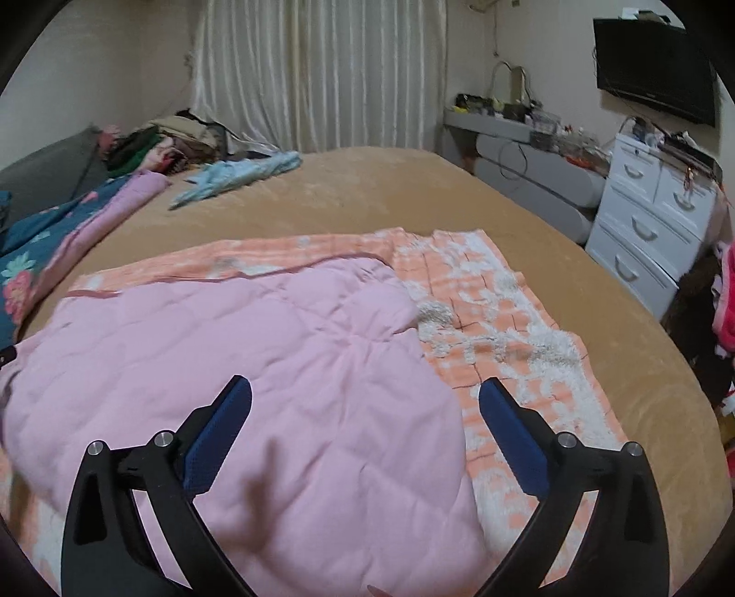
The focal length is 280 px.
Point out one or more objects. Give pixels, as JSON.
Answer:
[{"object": "white dresser", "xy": [643, 216]}, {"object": "television", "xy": [657, 74]}]

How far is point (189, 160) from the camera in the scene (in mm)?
1615

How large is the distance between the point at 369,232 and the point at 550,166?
1280mm

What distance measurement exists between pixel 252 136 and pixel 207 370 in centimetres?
259.1

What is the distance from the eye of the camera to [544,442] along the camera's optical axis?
64 millimetres

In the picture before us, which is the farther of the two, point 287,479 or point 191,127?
point 191,127

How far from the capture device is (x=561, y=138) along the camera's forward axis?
1.225 metres

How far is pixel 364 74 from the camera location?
1.851 meters

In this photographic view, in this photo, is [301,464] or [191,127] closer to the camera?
[301,464]

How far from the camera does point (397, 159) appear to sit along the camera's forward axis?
1.098 m

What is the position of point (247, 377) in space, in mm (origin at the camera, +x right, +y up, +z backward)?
(-74, -48, -162)

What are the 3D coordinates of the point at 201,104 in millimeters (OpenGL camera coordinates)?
(-1435, 1735, -1706)

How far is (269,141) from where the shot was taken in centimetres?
212.6

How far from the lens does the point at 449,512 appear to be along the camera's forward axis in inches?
4.12

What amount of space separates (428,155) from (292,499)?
1406 millimetres

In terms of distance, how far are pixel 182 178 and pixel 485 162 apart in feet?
6.359

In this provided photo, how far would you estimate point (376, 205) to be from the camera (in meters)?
0.633
